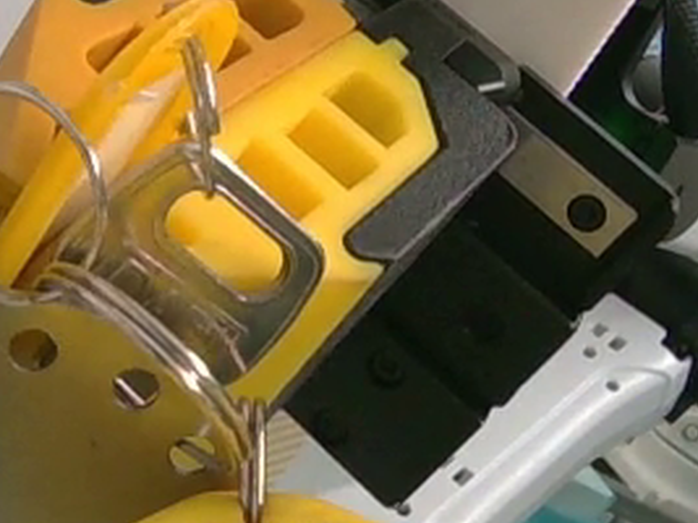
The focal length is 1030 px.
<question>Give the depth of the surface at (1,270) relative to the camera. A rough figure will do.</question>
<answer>around 9 cm</answer>
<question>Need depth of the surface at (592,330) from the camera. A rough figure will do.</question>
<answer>around 49 cm</answer>
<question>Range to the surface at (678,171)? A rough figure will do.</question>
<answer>around 28 cm</answer>
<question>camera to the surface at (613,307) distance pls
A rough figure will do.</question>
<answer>around 51 cm</answer>
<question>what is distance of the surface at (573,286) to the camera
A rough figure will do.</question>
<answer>around 17 cm</answer>
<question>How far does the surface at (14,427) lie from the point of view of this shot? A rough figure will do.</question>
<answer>around 10 cm</answer>
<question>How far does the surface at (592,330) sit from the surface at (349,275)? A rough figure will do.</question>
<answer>around 40 cm</answer>
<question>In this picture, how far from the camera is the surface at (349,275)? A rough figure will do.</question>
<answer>around 11 cm</answer>
